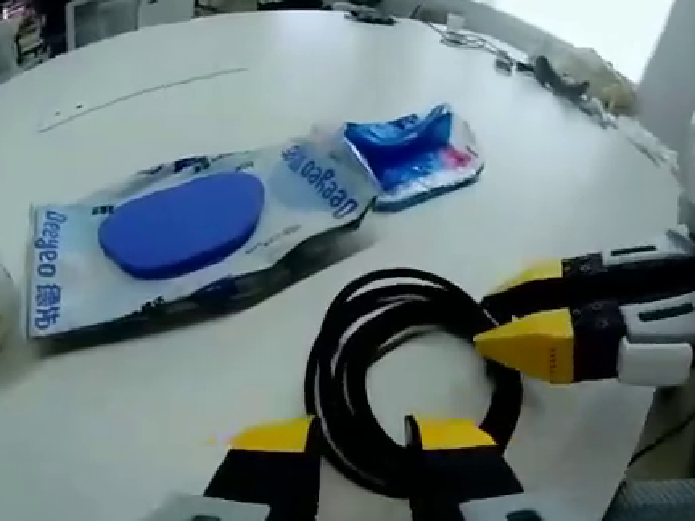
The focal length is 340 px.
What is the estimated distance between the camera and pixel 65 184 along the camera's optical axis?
207 millimetres

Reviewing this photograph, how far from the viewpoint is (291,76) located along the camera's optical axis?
1.301ft

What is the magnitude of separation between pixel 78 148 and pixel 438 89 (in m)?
0.478

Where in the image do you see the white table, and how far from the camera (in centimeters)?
(124, 71), 38.8 centimeters

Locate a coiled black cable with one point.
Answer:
(325, 383)

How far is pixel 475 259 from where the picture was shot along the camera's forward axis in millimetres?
218

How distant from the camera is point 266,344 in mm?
155

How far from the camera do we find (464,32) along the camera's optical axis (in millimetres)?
1165

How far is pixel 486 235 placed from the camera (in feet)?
0.782

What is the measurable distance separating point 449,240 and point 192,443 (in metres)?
0.196

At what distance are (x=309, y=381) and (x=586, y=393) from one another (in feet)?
0.545

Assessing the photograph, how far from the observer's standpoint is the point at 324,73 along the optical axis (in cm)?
42.3

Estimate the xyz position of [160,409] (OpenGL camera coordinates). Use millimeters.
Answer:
(-83, -65, -124)

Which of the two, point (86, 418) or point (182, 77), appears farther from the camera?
point (182, 77)

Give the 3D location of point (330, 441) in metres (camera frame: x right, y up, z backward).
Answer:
(-0.007, -0.073, -0.125)

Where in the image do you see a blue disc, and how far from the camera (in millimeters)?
(184, 225), 179 millimeters

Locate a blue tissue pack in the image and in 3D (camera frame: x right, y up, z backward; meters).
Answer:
(414,153), at (0.056, 0.090, -0.274)

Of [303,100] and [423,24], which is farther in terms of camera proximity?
[423,24]

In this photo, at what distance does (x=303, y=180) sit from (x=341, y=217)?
0.160 feet

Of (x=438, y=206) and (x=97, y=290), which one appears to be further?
(x=438, y=206)

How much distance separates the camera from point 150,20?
192.5 centimetres
